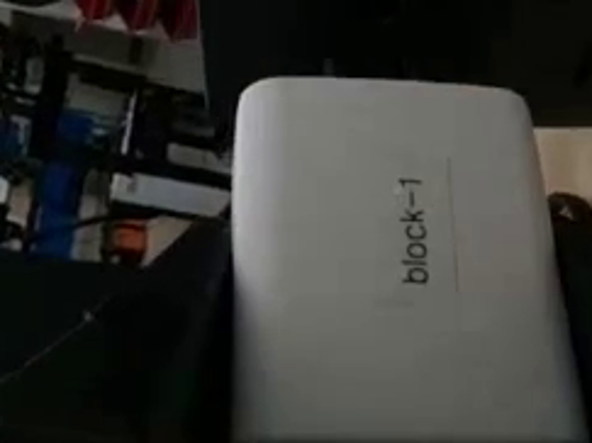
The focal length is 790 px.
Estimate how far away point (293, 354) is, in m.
0.081
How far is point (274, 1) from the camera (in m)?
0.114
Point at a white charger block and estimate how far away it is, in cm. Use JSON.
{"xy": [403, 351], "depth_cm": 8.2}
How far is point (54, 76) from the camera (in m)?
3.276
